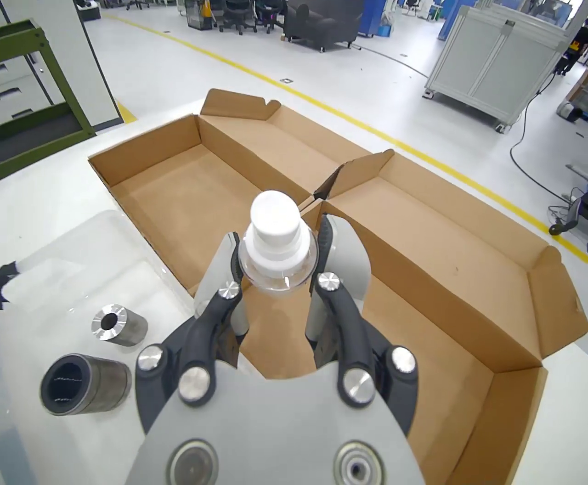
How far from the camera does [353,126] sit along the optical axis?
5.646 feet

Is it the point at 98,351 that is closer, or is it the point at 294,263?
the point at 294,263

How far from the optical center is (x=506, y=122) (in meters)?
1.792

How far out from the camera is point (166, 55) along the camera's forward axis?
8.322ft

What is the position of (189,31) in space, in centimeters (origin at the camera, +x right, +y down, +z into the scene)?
(-151.3, -316.9, 321.2)

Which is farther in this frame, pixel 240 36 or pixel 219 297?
pixel 240 36

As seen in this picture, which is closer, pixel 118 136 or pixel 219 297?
pixel 219 297

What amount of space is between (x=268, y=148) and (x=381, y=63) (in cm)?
336.7

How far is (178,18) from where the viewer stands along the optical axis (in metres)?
3.754

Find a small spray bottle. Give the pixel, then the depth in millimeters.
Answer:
(274, 226), 82 millimeters

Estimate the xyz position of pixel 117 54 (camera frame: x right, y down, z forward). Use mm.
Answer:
(-2094, -2232, 2519)

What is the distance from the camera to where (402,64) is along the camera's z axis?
277.8 centimetres

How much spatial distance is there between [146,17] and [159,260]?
5949mm

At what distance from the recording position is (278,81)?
2182mm

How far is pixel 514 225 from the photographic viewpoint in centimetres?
35.0

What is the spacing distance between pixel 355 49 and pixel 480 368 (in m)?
4.013

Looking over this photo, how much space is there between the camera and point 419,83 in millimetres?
2424

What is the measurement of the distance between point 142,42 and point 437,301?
14.120ft
